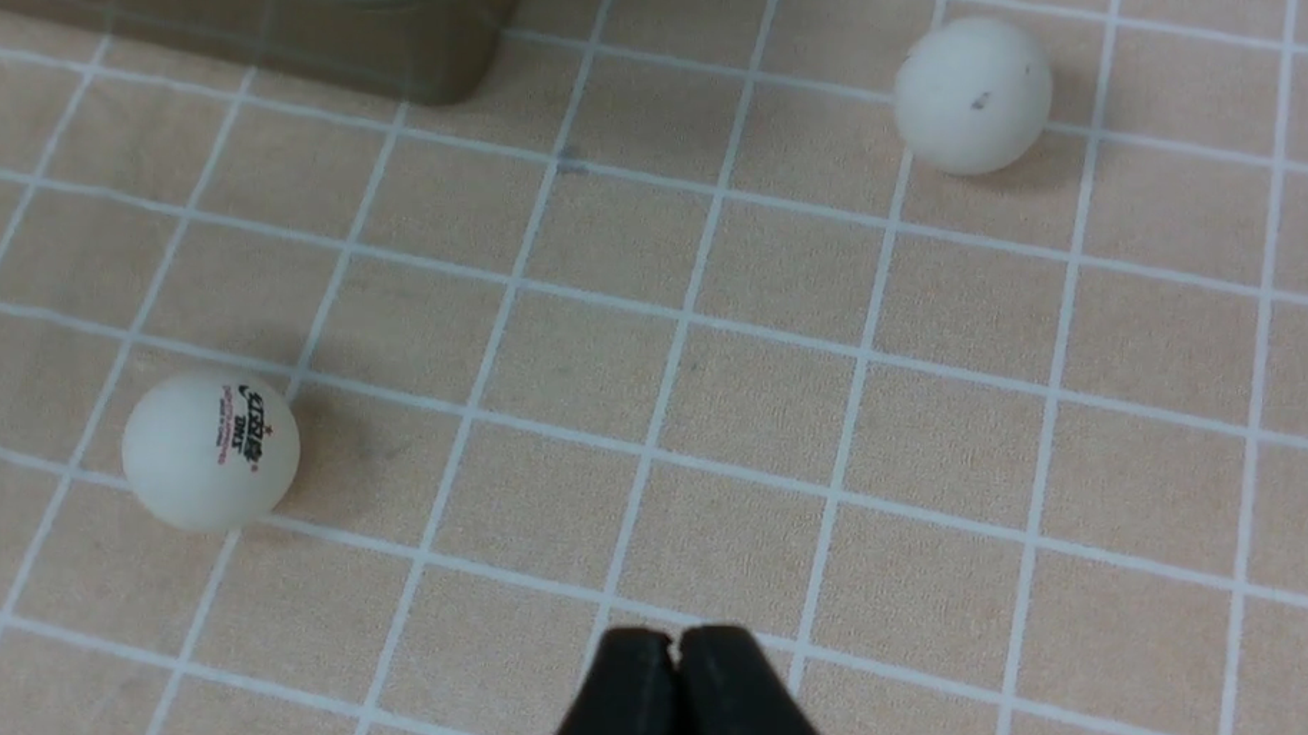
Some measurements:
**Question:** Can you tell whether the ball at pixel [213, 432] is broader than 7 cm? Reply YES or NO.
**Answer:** NO

